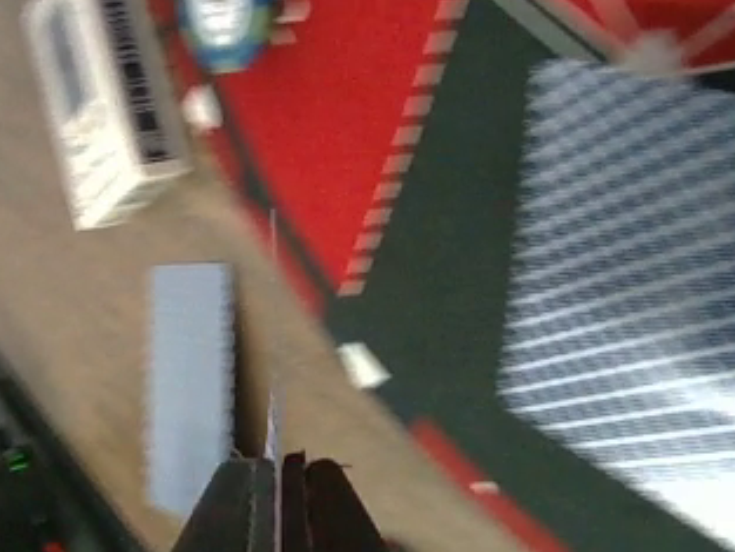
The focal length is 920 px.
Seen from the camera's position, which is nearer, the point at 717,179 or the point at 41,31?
the point at 717,179

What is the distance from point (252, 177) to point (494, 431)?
3.95 inches

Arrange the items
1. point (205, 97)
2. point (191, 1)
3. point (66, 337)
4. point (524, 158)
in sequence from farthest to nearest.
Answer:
point (66, 337) → point (205, 97) → point (191, 1) → point (524, 158)

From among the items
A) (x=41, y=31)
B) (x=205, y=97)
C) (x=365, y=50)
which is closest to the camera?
(x=365, y=50)

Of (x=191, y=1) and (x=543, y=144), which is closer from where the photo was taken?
(x=543, y=144)

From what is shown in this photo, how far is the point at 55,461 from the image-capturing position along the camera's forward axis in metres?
0.477

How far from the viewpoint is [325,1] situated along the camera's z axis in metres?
0.210

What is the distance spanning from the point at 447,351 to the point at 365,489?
6.3cm

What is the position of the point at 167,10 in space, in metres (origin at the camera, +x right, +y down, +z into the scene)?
(-0.062, -0.082, 0.274)

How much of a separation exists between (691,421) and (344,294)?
105 mm

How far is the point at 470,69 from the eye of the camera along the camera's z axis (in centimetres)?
17.8

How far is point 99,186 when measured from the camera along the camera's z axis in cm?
30.7

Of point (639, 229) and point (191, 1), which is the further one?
point (191, 1)

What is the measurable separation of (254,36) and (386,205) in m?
0.055

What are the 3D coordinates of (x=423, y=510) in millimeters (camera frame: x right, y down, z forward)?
(13, 55, 228)

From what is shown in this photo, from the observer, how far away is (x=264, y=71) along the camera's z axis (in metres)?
0.238

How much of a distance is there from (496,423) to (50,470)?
1.143ft

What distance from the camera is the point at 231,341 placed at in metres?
0.292

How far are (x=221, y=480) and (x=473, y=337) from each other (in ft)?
0.380

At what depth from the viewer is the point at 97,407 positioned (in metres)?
0.418

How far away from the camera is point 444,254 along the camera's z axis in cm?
19.7

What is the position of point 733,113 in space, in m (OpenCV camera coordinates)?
(0.048, -0.022, 0.124)

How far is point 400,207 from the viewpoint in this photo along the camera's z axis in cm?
20.5
